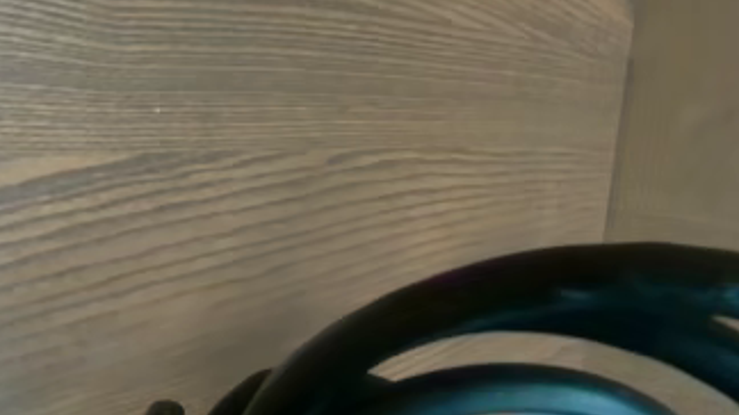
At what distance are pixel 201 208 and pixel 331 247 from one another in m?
0.118

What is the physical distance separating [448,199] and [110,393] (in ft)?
1.026

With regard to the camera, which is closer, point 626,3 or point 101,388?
point 101,388

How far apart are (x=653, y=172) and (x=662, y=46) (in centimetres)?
12.9

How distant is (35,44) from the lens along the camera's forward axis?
0.292 metres

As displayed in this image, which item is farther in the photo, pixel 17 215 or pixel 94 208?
pixel 94 208

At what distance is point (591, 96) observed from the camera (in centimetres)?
77.5

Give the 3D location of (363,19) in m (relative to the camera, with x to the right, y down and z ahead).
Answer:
(-0.005, -0.118, 0.467)

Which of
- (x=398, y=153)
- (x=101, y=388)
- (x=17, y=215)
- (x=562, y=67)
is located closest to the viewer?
(x=17, y=215)

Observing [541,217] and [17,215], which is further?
[541,217]

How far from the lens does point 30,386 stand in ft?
1.048

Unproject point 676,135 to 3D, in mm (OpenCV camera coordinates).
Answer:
(305, -74, 817)

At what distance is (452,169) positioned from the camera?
58.6cm

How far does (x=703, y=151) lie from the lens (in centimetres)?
80.3

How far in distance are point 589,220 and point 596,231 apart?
0.030 meters

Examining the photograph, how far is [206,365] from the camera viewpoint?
409 millimetres

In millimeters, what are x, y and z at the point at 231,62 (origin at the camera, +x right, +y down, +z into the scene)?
(-73, -76, 384)

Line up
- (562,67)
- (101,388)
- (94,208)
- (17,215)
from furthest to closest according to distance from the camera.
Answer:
(562,67)
(101,388)
(94,208)
(17,215)

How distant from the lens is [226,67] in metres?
0.382

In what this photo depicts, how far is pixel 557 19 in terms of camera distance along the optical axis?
685 mm

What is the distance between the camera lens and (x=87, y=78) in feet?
1.036

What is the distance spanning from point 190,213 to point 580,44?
1.580 ft

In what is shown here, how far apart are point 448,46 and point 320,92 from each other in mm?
142
